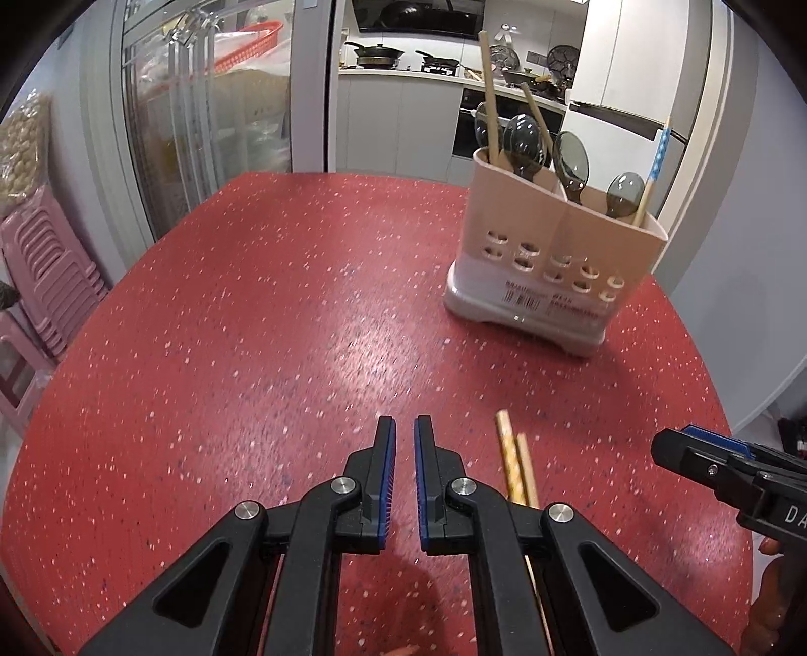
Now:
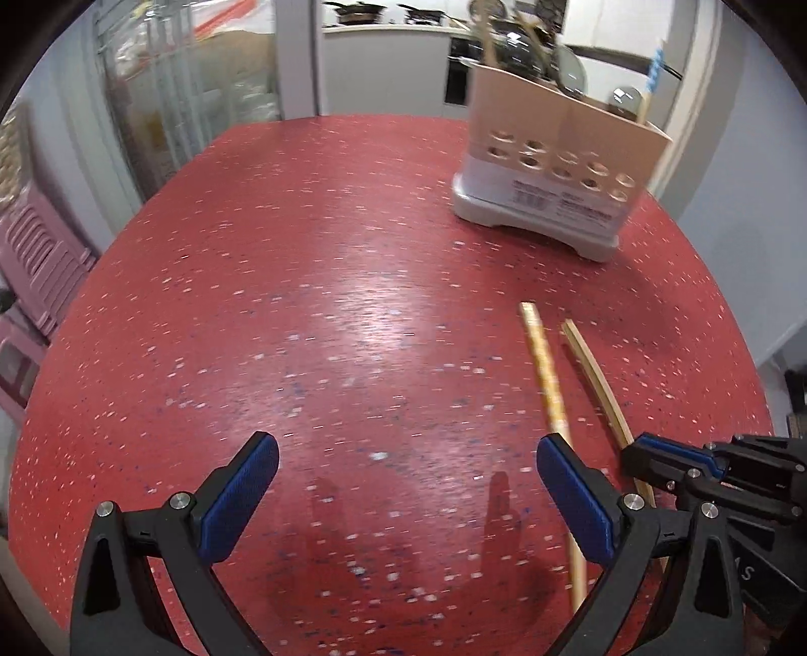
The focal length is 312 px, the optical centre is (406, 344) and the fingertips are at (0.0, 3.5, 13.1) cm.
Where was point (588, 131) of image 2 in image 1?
[583, 236]
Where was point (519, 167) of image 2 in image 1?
[512, 268]
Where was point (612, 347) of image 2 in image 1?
[583, 449]
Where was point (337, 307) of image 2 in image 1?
[324, 404]
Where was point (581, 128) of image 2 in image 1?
[575, 232]
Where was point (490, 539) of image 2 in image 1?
[448, 620]
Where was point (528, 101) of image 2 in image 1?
[525, 204]
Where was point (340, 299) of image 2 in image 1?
[326, 397]
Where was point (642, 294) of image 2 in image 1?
[624, 388]
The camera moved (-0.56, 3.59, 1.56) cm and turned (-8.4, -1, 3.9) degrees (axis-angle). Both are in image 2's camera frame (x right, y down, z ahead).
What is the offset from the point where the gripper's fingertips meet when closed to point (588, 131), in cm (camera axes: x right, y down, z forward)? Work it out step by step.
In image 1: (583, 236)
Lens distortion: too large to triangulate
Estimated depth ~ 14.2 cm
Right of the camera ~ 12.0 cm
Down from the camera ~ -13.9 cm
Offset = (right, down, depth) - fingertips = (12.0, -13.9, 14.2) - (0.0, 3.5, 13.1) = (12.0, -17.4, 1.1) cm
Between the fingers? no
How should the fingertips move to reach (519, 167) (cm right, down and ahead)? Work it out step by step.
In image 1: (512, 268)
Lens distortion: too large to triangulate
Estimated depth ~ 18.7 cm
Right of the camera ~ 8.1 cm
Down from the camera ~ -12.8 cm
Offset = (right, down, depth) - fingertips = (8.1, -12.8, 18.7) - (0.0, 3.5, 13.1) = (8.1, -16.3, 5.6) cm
Between the fingers? no
